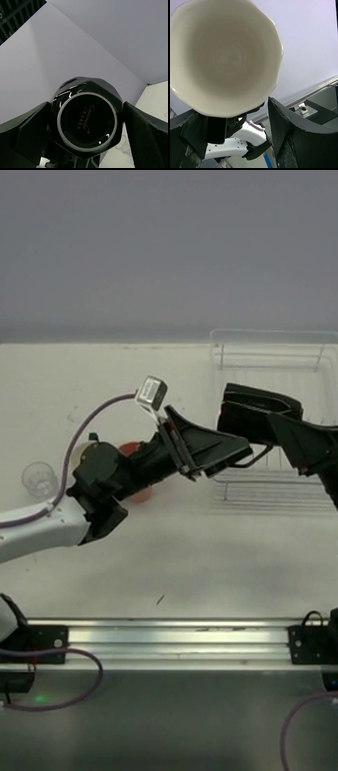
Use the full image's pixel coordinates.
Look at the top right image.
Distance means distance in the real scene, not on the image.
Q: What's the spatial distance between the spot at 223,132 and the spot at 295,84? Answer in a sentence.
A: The distance separating the spot at 223,132 and the spot at 295,84 is roughly 727 millimeters.
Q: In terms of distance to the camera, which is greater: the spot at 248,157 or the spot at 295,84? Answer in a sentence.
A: Measured from the camera, the farther of the spot at 248,157 and the spot at 295,84 is the spot at 295,84.
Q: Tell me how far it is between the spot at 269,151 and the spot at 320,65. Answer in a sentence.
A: The 3D distance between the spot at 269,151 and the spot at 320,65 comes to 548 millimeters.
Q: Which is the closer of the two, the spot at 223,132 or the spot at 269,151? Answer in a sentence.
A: Looking at the spot at 223,132 and the spot at 269,151, the camera sits closer to the spot at 223,132.
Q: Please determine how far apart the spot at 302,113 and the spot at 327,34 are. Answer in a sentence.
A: As the crow flies, the spot at 302,113 to the spot at 327,34 is 457 millimeters.
